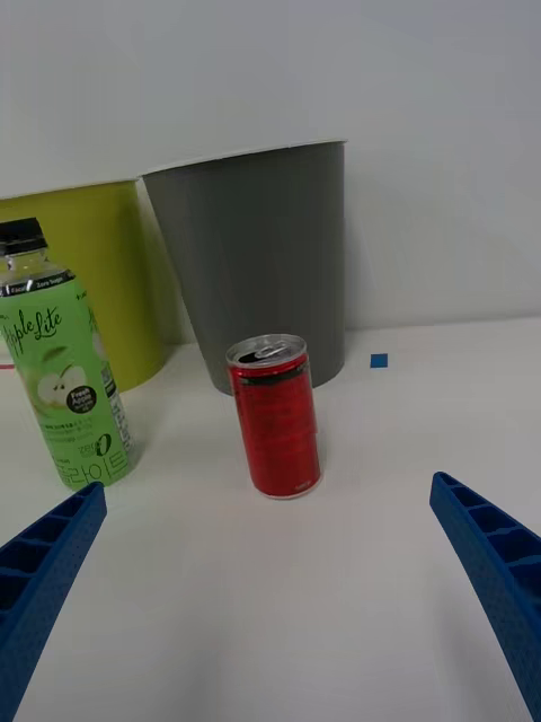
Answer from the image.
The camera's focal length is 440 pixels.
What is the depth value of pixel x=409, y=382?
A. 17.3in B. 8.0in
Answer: A.
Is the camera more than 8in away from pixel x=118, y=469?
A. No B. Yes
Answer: B.
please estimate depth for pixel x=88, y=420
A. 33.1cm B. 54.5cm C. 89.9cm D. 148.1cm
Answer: A.
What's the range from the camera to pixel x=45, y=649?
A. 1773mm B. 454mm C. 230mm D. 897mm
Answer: C.
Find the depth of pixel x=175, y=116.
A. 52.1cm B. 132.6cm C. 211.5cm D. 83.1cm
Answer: A.
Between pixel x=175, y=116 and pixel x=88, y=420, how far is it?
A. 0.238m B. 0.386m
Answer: B.
